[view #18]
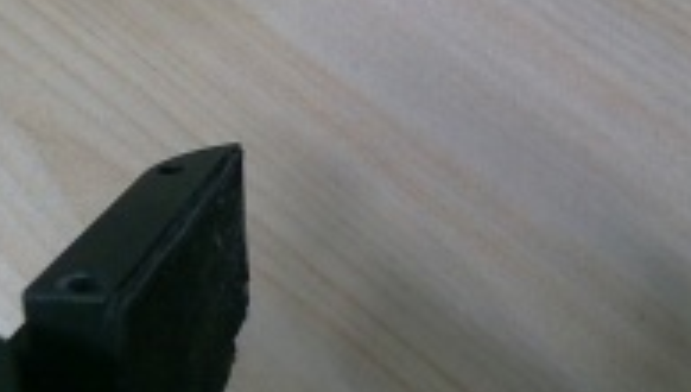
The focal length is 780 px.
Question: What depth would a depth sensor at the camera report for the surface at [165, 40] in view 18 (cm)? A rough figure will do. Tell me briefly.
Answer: 14 centimeters or so.

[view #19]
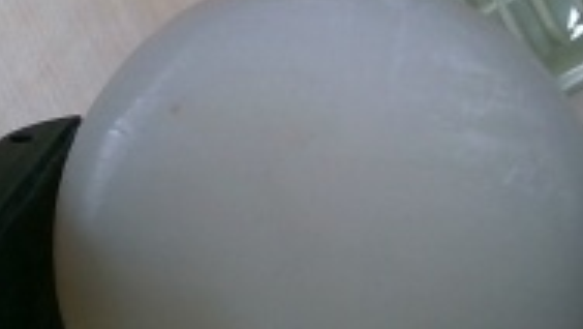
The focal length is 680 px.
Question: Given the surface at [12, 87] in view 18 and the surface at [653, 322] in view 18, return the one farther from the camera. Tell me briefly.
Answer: Probably the surface at [12, 87] in view 18.

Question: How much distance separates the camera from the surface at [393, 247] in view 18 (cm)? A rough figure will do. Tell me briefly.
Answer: 12 centimeters.

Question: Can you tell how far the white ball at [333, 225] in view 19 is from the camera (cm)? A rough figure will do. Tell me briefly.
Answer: The camera is 7 centimeters from the white ball at [333, 225] in view 19.

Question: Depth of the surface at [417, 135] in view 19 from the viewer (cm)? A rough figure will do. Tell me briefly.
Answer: Maybe 7 centimeters.

